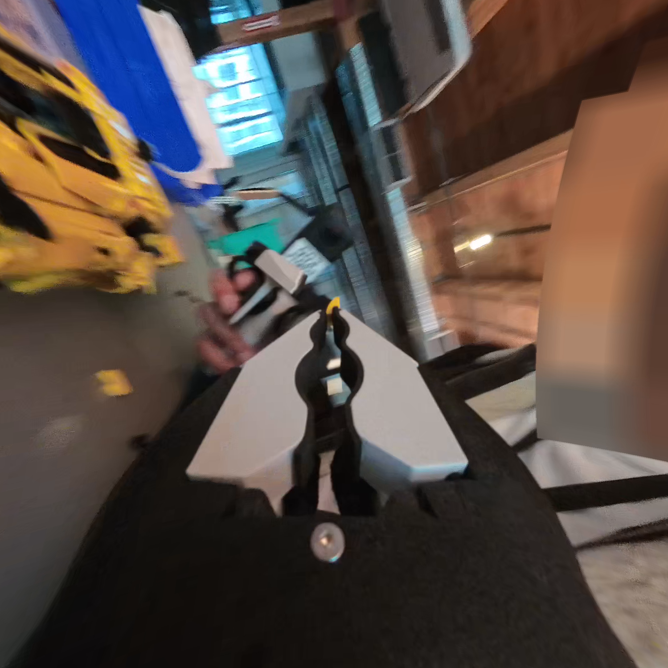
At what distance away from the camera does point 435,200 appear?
3548 mm

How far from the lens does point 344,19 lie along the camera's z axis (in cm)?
364.9

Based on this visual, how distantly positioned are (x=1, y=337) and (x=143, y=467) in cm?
11.9

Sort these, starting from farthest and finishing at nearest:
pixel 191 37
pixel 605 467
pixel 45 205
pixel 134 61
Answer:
pixel 191 37 → pixel 134 61 → pixel 605 467 → pixel 45 205

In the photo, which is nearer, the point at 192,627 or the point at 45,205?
the point at 192,627

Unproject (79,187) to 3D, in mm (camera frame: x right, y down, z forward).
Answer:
(-109, -63, 128)

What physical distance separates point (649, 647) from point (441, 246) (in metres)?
4.698

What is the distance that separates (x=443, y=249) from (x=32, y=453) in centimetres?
478.4

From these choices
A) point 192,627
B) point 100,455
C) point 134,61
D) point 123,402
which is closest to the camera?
point 192,627

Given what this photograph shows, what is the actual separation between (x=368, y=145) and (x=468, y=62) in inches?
46.16

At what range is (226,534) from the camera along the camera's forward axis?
0.164 feet

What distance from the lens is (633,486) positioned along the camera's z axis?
0.232 meters

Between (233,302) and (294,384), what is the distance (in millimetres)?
142

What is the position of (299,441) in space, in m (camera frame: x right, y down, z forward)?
(-0.008, 0.026, 0.071)

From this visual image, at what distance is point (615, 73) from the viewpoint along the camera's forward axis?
1920 millimetres

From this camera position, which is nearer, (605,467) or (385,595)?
(385,595)

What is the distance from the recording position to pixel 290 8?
11.672ft

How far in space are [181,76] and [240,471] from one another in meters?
0.742

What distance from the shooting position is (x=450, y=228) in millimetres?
4040

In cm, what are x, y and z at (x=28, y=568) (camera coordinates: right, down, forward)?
(-10.4, 8.0, 9.9)

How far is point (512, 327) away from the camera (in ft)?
11.760

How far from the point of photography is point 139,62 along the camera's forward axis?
43.1cm

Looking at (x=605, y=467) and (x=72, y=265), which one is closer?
(x=72, y=265)
